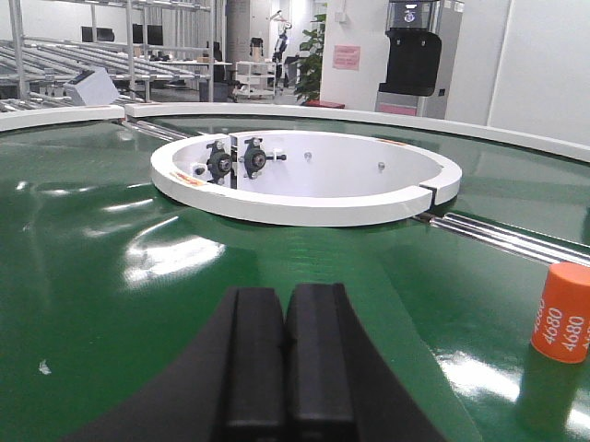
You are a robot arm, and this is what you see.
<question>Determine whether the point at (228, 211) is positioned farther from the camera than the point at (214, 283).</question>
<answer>yes</answer>
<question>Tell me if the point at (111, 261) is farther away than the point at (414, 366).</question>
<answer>yes</answer>
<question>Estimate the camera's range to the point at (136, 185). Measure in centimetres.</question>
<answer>78 centimetres</answer>
